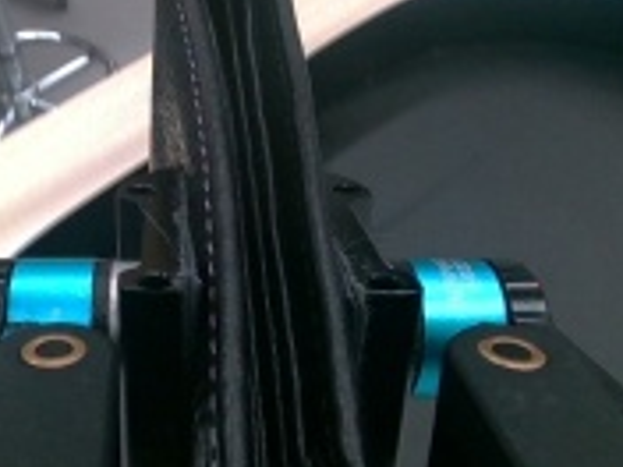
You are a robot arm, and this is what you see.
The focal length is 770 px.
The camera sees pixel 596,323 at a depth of 0.233 meters.
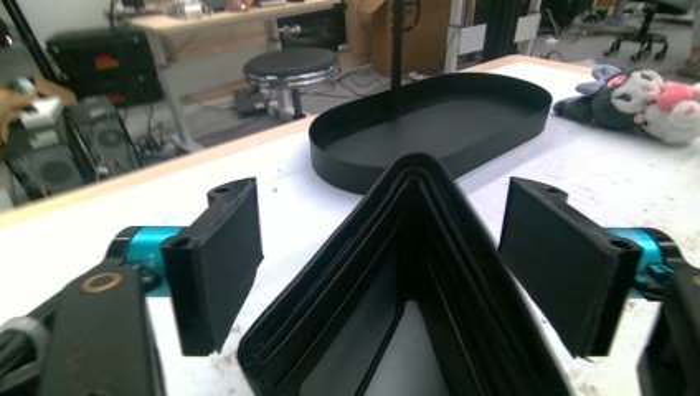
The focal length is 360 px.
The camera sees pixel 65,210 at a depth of 0.315 meters.
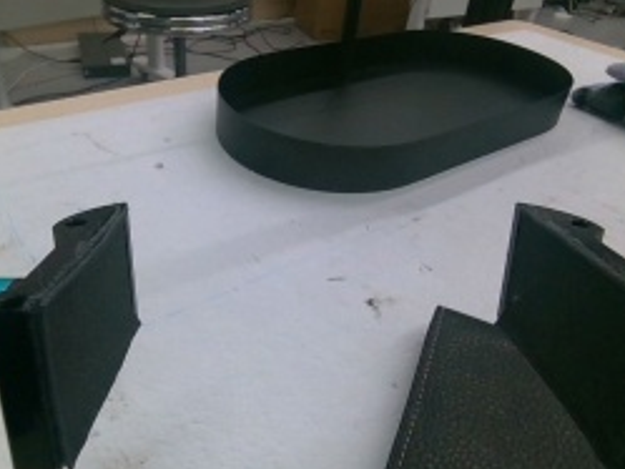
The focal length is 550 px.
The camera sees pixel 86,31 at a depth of 2.178 meters.
